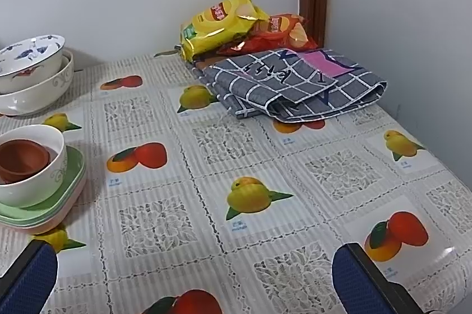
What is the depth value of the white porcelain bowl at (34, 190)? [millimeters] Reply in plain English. In this image, the depth of the white porcelain bowl at (34, 190) is roughly 356mm.
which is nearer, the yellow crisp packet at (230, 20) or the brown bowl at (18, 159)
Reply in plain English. Comparing the yellow crisp packet at (230, 20) with the brown bowl at (18, 159), the nearer to the camera is the brown bowl.
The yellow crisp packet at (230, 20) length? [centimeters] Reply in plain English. Physically, the yellow crisp packet at (230, 20) is about 16.3cm in length.
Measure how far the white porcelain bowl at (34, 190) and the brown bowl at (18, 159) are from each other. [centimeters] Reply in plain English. Straight-line distance, the white porcelain bowl at (34, 190) to the brown bowl at (18, 159): 7.3cm.
